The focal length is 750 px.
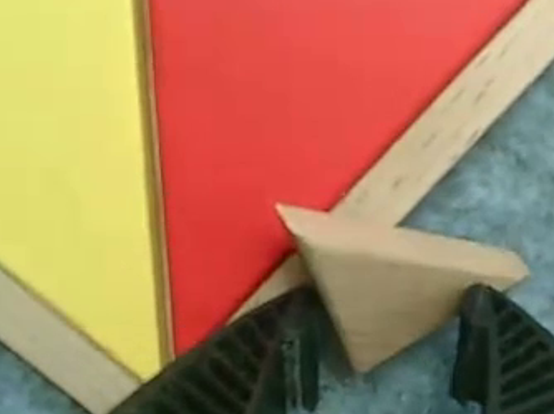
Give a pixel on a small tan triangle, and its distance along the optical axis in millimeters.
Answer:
[395,279], 113 millimeters

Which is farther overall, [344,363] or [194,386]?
[344,363]

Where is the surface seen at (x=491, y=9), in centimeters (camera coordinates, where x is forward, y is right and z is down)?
(11.4, 3.4, -3.1)

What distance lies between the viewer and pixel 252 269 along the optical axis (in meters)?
0.124

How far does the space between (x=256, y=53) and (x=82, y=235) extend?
0.131 ft

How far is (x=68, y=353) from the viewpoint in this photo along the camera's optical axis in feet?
0.418

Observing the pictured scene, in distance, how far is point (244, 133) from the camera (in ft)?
0.395

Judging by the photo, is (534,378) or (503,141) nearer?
(534,378)

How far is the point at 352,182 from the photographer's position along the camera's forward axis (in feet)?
0.395

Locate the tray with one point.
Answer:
(521, 62)

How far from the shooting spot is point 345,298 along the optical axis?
114 mm

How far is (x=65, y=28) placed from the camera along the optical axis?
11.8 cm

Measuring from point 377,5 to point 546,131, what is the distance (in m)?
0.036

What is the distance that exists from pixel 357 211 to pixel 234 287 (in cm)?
2.4

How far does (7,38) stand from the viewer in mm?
119

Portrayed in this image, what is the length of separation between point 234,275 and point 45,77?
4.3cm

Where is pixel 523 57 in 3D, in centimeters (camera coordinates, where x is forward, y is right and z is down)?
(11.5, 3.9, -2.4)

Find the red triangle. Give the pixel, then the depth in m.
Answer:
[312, 52], 0.117 m

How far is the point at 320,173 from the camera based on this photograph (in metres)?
0.120
